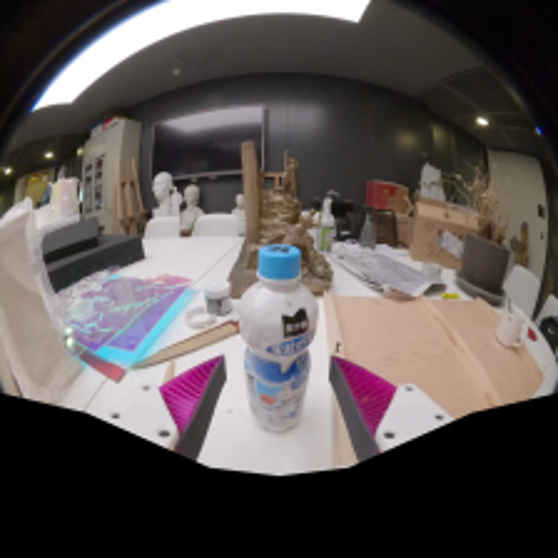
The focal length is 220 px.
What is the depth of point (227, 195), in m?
2.411
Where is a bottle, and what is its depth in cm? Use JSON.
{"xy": [277, 315], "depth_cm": 14.3}
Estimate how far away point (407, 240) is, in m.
1.449
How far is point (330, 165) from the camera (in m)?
2.245
